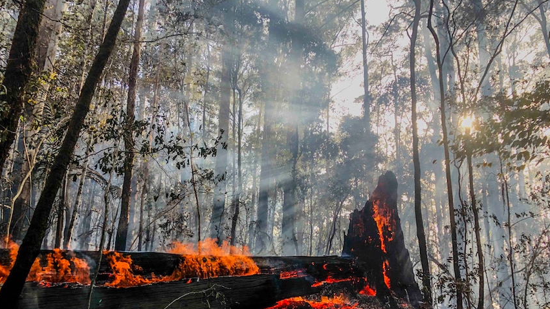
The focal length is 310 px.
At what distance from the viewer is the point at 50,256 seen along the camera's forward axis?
10.6ft

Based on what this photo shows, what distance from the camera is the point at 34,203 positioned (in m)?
13.6

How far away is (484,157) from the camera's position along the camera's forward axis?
22.6 metres

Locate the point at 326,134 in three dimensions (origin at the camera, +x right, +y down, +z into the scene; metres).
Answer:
(4.03, -1.55, 23.91)

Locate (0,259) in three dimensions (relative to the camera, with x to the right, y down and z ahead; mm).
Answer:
(-2673, 1026, 2990)

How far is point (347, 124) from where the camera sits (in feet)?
79.0

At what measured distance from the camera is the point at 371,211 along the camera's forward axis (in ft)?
24.2

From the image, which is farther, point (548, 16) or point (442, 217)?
point (442, 217)

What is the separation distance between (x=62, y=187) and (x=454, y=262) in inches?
340

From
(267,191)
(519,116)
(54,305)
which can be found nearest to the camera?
(54,305)

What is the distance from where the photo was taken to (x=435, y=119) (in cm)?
2624

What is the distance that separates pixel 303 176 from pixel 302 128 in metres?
4.69

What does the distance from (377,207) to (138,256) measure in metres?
5.60

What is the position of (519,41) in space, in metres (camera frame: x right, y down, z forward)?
(21.78, -10.10, 27.15)

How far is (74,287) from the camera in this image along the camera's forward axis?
317cm

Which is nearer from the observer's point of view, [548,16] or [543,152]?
[543,152]

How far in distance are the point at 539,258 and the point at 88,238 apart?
1340 inches

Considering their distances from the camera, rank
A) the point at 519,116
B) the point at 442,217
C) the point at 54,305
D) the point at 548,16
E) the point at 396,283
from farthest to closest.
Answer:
1. the point at 442,217
2. the point at 548,16
3. the point at 396,283
4. the point at 519,116
5. the point at 54,305

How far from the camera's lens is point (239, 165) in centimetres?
1735

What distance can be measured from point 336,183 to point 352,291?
15827mm

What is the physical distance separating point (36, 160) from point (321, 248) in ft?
75.9

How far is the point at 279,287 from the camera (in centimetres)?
503

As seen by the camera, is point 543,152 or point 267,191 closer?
point 543,152
